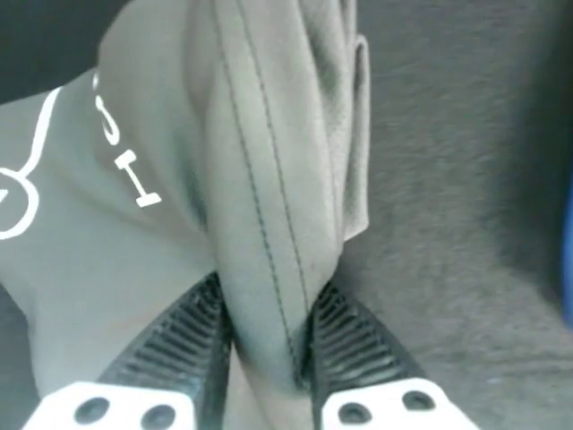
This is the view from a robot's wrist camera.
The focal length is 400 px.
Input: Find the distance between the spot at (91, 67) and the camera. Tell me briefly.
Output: Its depth is about 15.5 cm.
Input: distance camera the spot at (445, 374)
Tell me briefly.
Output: Depth: 18.3 cm.
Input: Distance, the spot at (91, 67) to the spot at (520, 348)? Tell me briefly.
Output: Somewhere around 21.1 cm.
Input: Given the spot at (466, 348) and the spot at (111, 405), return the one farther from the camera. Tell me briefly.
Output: The spot at (466, 348) is more distant.
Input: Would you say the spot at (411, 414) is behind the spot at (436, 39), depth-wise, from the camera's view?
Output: no
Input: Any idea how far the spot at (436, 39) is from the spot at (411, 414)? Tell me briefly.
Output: Around 13.4 cm.
